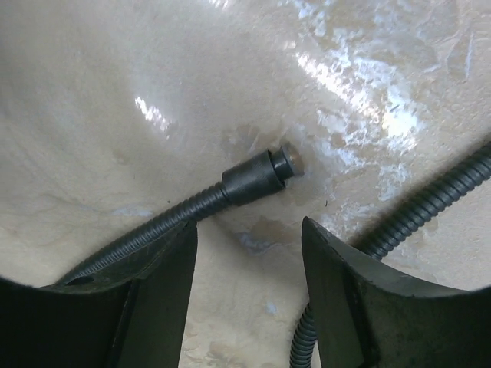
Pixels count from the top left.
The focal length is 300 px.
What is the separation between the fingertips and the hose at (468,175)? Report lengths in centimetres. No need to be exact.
Roughly 11 cm.

